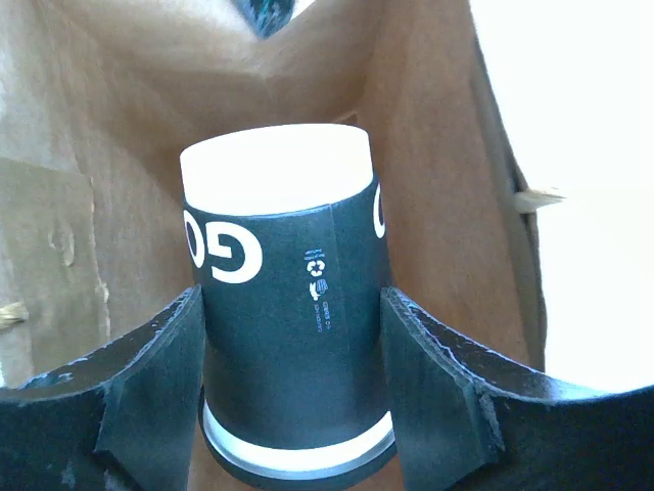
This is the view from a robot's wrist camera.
Prompt: What depth does the camera see point (405, 338) at?
(A) 10.4 centimetres
(B) 16.9 centimetres
Response: A

Prompt: Does point (259, 188) fall at a range of less than 9.2 centimetres from the camera?
(A) Yes
(B) No
Response: B

Prompt: Estimate the camera's range to point (471, 358).
(A) 8.8 centimetres
(B) 4.8 centimetres
Response: A

Prompt: Which is closer to where the photo was taken from, point (336, 464) or point (442, 392)?
(A) point (336, 464)
(B) point (442, 392)
Response: B

Prompt: Tell me the distance from the viewpoint to point (349, 383).
(A) 13.1 centimetres
(B) 24.6 centimetres
Response: A

Prompt: How far do you reckon point (336, 464) is from point (442, 392)?
(A) 7.3 centimetres
(B) 3.7 centimetres
(C) 14.4 centimetres
Response: A

